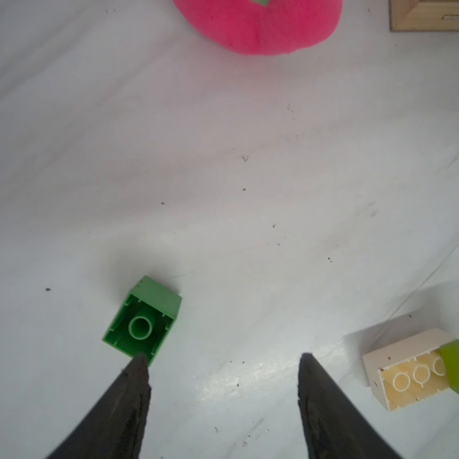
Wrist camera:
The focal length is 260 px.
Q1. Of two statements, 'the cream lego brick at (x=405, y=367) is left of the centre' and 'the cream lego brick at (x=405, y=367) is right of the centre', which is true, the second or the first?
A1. The second

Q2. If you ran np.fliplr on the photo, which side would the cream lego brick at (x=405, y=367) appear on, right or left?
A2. Left

